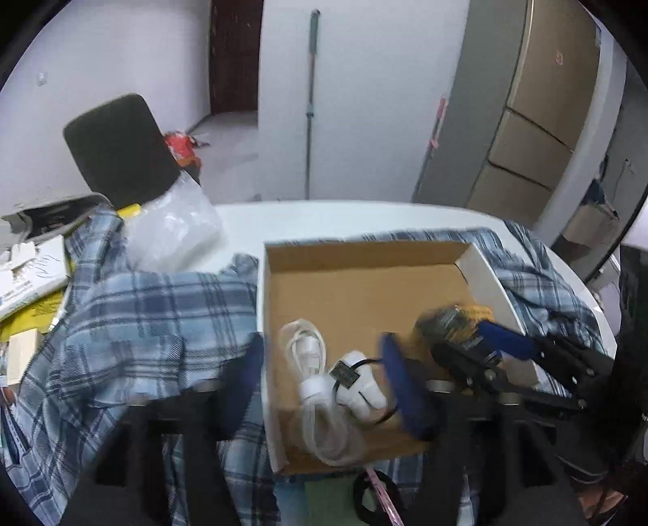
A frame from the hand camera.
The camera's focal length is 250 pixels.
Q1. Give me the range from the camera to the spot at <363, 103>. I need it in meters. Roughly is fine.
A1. Along the camera's viewing axis, the spot at <363, 103> is 0.98 m out.

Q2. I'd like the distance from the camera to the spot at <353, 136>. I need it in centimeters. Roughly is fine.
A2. The distance from the camera to the spot at <353, 136> is 112 cm.

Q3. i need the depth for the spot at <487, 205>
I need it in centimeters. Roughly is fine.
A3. The spot at <487, 205> has a depth from the camera of 89 cm.

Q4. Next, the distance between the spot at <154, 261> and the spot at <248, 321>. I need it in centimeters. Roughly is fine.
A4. The spot at <154, 261> and the spot at <248, 321> sit about 11 cm from each other.

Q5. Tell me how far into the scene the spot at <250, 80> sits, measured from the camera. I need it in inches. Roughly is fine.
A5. The spot at <250, 80> sits 104 in from the camera.

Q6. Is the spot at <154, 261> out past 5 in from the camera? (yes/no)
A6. yes

